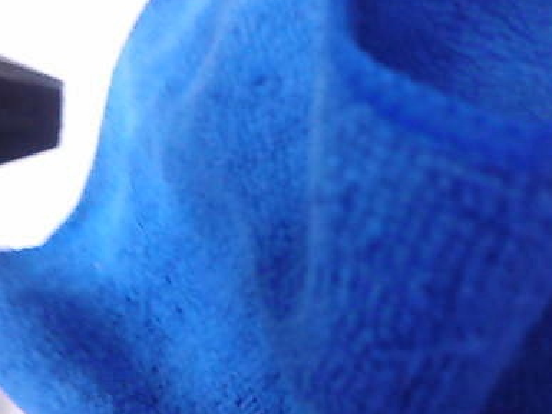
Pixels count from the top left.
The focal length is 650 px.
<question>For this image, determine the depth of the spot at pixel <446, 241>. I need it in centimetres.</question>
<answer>9.5</answer>
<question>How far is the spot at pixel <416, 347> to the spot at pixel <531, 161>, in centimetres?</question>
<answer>3.1</answer>
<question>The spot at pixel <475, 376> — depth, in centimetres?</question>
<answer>9.8</answer>
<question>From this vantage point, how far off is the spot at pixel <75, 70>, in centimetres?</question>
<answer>24.9</answer>
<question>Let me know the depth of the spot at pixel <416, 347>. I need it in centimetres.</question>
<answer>9.9</answer>
